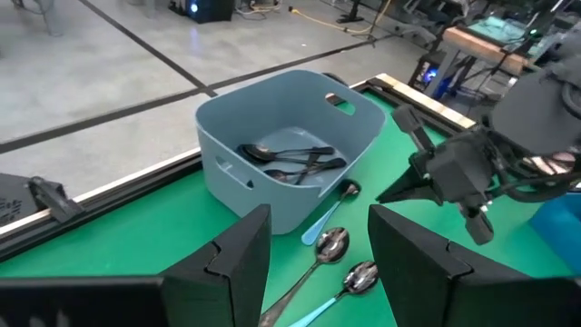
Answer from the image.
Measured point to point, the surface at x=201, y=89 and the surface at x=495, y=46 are 189 cm apart.
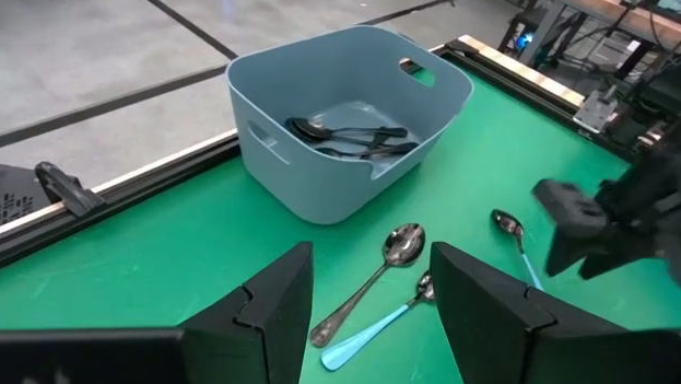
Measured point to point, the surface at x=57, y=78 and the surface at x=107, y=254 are 189 cm apart.
